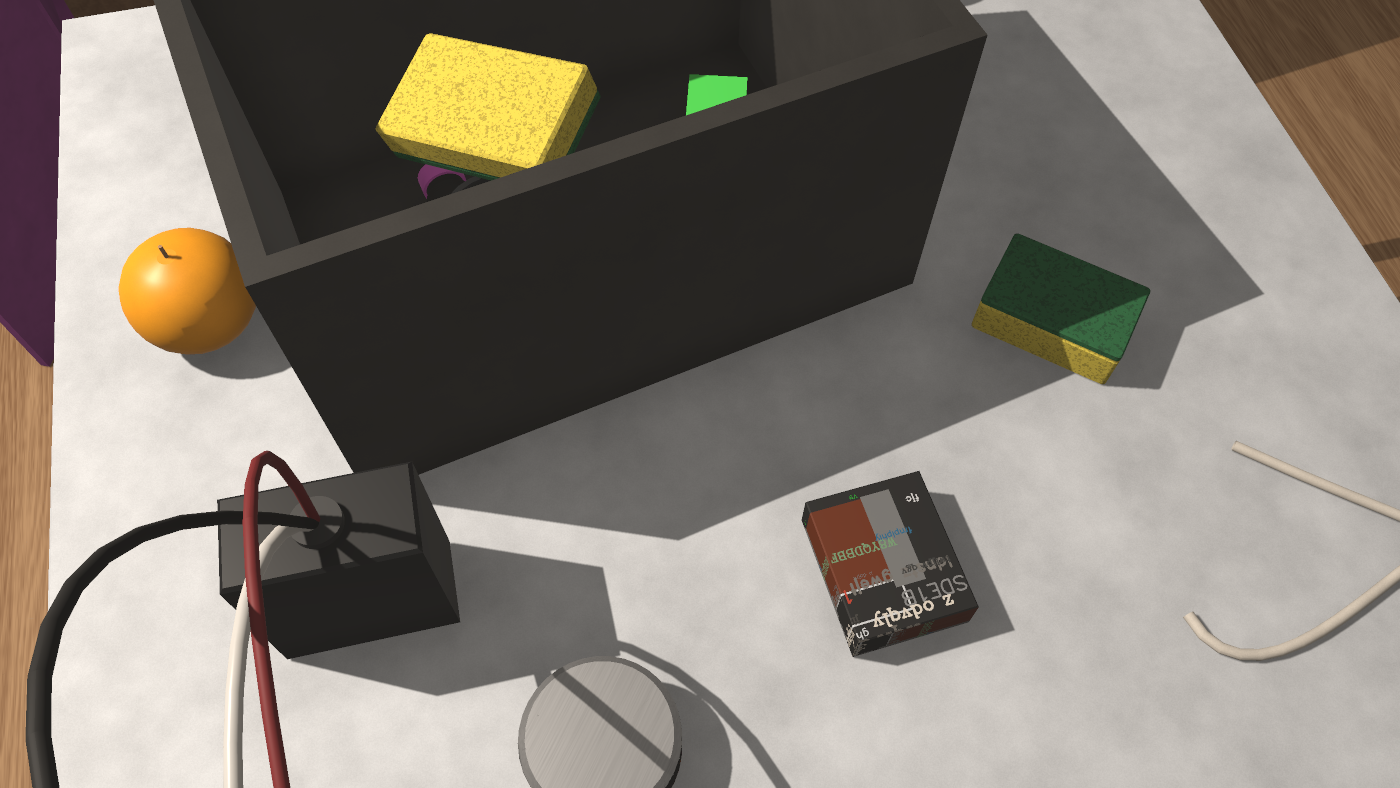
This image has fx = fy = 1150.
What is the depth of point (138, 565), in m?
0.671
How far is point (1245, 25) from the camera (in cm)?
220.9
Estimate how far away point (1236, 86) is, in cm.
86.8
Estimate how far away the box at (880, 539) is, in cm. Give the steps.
Actual size ≈ 9.0 cm
Endpoints: (861, 487), (917, 637)
Apparent size = √((917 - 861)² + (637 - 487)²) = 160 px
Distance from the camera = focal length × actual size / apparent size = 1150 × 9.0 / 160 = 64.7 cm
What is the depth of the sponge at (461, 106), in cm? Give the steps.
Actual size ≈ 11.7 cm
Endpoints: (395, 92), (583, 132)
Apparent size = √((583 - 395)² + (132 - 92)²) = 192 px
Distance from the camera = focal length × actual size / apparent size = 1150 × 11.7 / 192 = 70.1 cm
